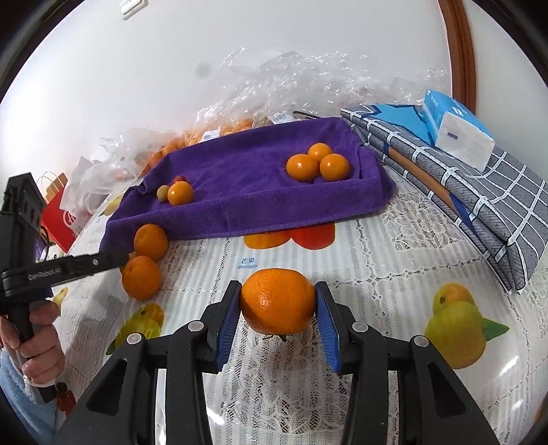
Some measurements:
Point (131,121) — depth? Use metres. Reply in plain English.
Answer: From where the picture was taken, point (131,121) is about 0.452 metres away.
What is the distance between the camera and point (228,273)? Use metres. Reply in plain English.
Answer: Looking through the camera, point (228,273) is about 0.172 metres away.
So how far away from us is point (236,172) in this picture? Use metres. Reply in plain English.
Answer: Point (236,172) lies at roughly 0.287 metres from the camera.
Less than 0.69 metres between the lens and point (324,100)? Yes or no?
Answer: yes
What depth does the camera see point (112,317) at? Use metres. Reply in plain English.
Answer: The scene depth at point (112,317) is 0.155 metres.
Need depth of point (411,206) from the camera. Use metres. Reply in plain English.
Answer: The distance between the lens and point (411,206) is 0.179 metres.
